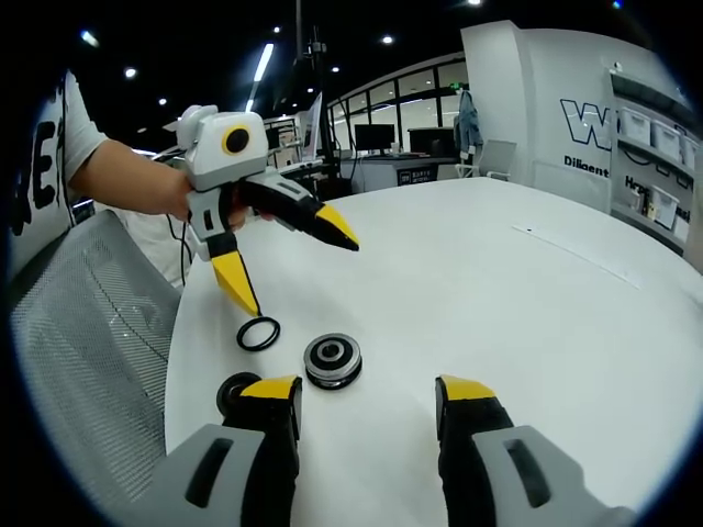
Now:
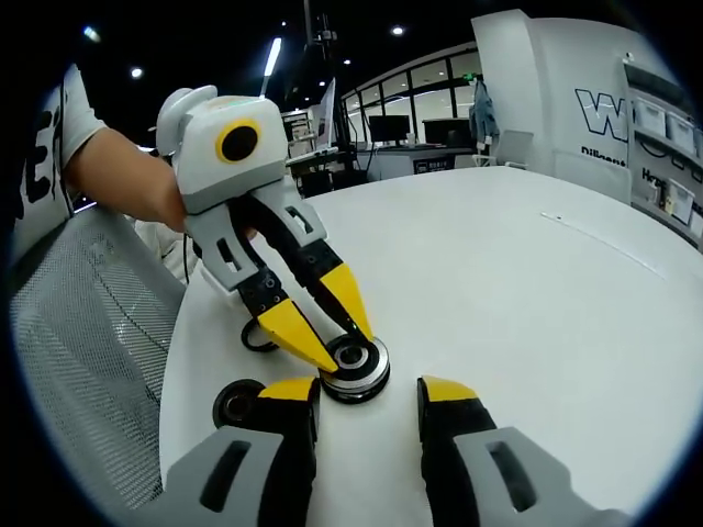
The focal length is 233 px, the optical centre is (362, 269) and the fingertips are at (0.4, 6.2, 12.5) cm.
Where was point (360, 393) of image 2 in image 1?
[338, 380]
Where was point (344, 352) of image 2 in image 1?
[325, 348]
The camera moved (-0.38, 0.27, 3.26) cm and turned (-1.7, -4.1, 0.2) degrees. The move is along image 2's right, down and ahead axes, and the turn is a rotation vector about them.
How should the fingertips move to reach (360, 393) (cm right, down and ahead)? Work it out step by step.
Same point in image 1: (338, 380)
Lens distortion: small
Corrected for the turn = (338, 380) rotated by (1.7, 4.1, -0.2) degrees = (355, 371)
Shift in y = 371 − 393 = -22 px
Pixels from centre = 371 − 269 = 102 px
Depth = (focal length × move down − pixels from centre × move ahead) / shift = (233 × 0.27 − 102 × 3.26) / (-22) = (62.91 − 332.52) / (-22) = -269.61 / (-22) = 12.3 cm
Right of the camera ≈ -0.1 cm
Down from the camera ≈ 7.3 cm
Offset = (right, down, depth) − fingertips = (-0.1, 7.3, 12.3) − (0.4, 6.2, 12.5) = (-0.5, 1.1, -0.2) cm
Between the fingers? maybe
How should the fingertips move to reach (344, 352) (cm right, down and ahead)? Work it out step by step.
Same point in image 1: (325, 348)
Lens distortion: small
Corrected for the turn = (325, 348) rotated by (1.7, 4.1, -0.2) degrees = (342, 340)
Shift in y = 340 − 352 = -12 px
Pixels from centre = 340 − 269 = 71 px
Depth = (focal length × move down − pixels from centre × move ahead) / shift = (233 × 0.27 − 71 × 3.26) / (-12) = (62.91 − 231.46) / (-12) = -168.55 / (-12) = 14.0 cm
Right of the camera ≈ -1.2 cm
Down from the camera ≈ 5.3 cm
Offset = (right, down, depth) − fingertips = (-1.2, 5.3, 14.0) − (0.4, 6.2, 12.5) = (-1.6, -0.9, 1.5) cm
Between the fingers? maybe
